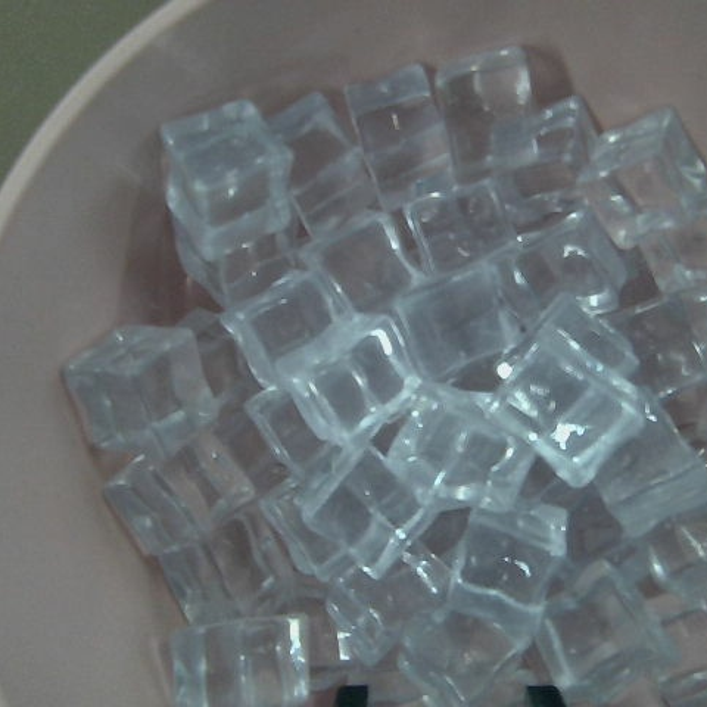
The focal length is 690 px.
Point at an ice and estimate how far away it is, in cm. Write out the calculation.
Pixel: (246, 662)
Edge pixels: (173, 665), (307, 660)
Apparent size = sqrt((307 - 173)^2 + (665 - 660)^2) = 134 px
Physical size: about 3.0 cm
Distance from the camera = focal length * physical size / apparent size = 690 * 3.0 / 134 = 15.4 cm
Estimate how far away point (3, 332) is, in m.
0.12
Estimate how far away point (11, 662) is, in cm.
11.8
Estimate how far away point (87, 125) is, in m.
0.12
